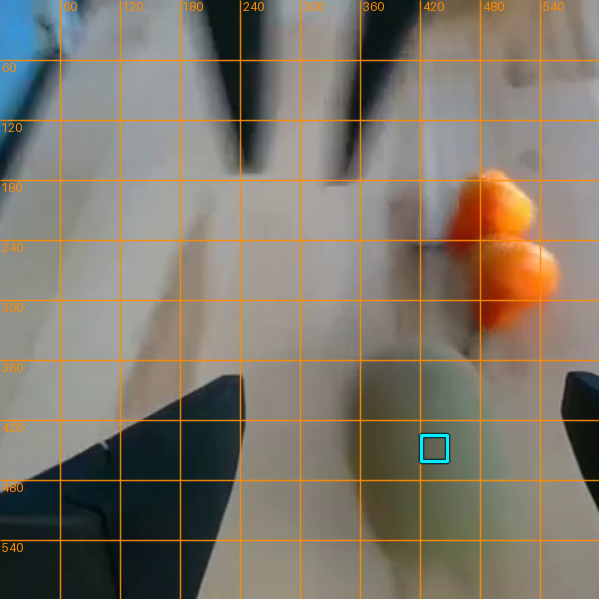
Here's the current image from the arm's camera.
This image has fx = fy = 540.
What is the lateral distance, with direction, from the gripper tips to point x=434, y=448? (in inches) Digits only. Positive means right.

0.6

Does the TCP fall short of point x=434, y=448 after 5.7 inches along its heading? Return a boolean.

false

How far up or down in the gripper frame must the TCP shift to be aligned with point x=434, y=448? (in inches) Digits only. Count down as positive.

2.5

